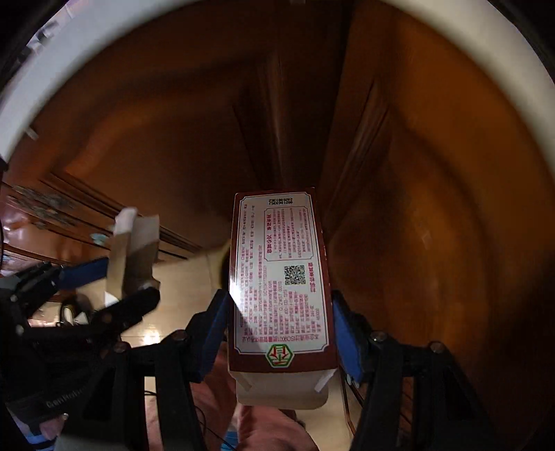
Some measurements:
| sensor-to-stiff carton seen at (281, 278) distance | 0.11 metres |
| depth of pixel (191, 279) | 0.71 metres |
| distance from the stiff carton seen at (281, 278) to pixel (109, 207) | 0.29 metres |
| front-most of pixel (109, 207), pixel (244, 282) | pixel (244, 282) |
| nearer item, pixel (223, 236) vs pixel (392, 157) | pixel (392, 157) |
